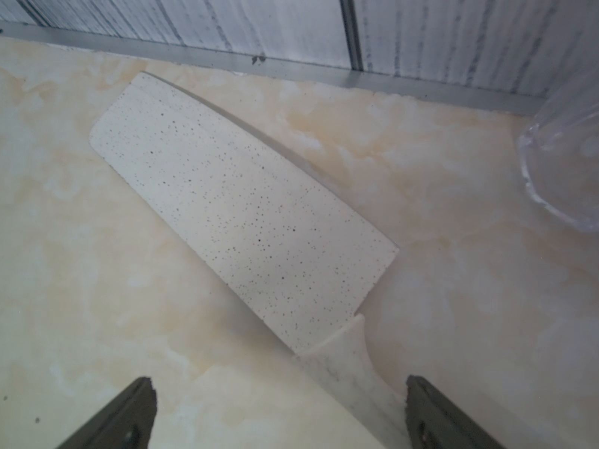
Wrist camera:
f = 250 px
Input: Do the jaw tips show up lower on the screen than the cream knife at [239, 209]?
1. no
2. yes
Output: 2.
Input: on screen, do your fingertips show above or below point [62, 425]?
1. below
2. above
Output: 2.
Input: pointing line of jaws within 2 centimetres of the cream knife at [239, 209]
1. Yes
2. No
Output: 2.
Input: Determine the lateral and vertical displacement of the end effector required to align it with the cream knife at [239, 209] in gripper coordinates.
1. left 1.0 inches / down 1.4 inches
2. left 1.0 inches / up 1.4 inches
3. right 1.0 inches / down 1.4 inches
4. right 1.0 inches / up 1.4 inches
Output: 2.
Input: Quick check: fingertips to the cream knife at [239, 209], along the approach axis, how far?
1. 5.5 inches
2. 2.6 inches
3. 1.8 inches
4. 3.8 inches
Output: 2.
